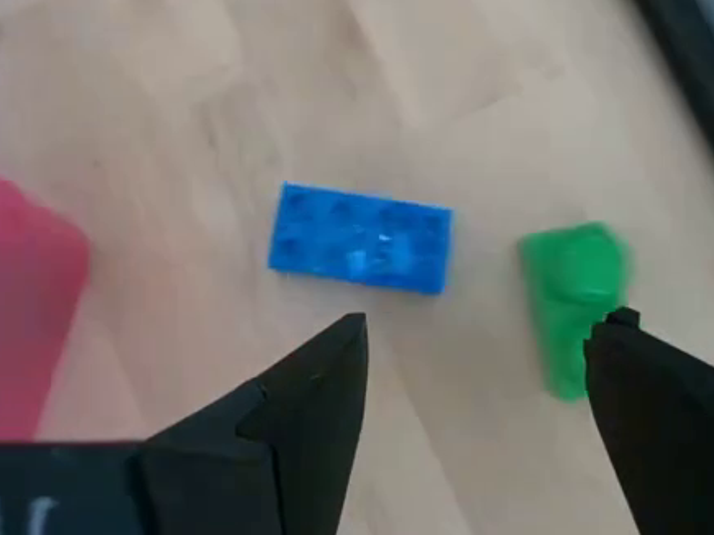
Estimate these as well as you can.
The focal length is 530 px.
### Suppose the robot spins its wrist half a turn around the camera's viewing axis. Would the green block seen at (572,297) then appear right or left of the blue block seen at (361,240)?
left

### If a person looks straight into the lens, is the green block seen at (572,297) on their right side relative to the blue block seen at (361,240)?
no

